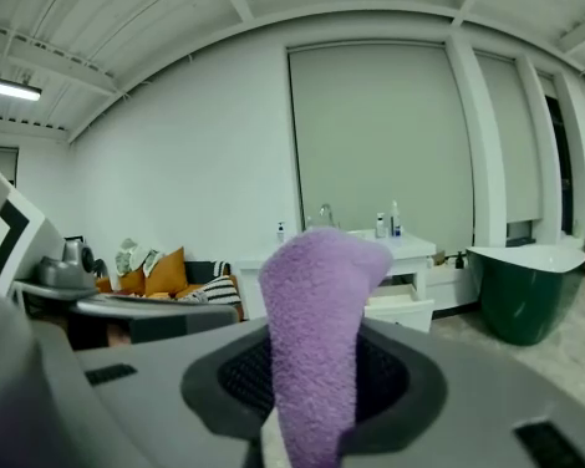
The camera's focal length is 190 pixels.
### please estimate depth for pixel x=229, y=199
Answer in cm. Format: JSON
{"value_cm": 145.3}

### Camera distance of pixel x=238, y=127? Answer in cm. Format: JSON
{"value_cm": 135.2}

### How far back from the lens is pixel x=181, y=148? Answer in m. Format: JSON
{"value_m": 1.501}

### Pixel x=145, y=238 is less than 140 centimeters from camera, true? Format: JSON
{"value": false}

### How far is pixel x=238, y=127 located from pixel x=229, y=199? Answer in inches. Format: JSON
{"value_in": 22.8}

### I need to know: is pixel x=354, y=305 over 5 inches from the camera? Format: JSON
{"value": false}

